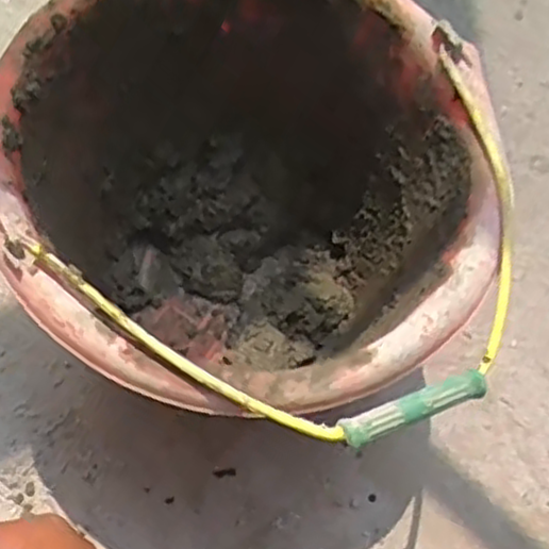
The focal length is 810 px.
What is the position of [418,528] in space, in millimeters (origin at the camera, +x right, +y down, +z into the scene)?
(100, 177, 557)

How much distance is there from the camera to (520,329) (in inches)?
25.24

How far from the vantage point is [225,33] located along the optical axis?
55.4cm

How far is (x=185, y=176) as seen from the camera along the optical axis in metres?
0.62

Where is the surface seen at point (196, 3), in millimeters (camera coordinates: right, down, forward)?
(-52, -171, 539)

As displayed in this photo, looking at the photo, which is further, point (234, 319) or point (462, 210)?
point (234, 319)

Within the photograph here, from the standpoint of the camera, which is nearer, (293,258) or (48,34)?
(48,34)

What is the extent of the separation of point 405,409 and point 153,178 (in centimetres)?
30.0

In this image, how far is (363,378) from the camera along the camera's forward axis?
1.302 feet

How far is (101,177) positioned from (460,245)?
0.868ft

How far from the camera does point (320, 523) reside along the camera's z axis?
21.67 inches

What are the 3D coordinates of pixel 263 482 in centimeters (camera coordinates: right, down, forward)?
(-0.8, 14.7, 56.0)

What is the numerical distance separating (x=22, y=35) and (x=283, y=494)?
339 mm

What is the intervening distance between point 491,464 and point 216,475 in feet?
0.65

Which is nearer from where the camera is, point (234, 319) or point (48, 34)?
point (48, 34)

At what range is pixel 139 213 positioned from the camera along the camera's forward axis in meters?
0.62

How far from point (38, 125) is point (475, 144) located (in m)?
0.25

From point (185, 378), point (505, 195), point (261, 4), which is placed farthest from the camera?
point (261, 4)

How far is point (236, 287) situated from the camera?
0.62m

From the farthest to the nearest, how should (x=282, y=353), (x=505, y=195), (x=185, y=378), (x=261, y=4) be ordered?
(x=282, y=353)
(x=261, y=4)
(x=505, y=195)
(x=185, y=378)

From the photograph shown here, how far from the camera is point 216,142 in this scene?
0.62m

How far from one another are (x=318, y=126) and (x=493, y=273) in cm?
19.7

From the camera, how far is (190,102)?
0.60 metres
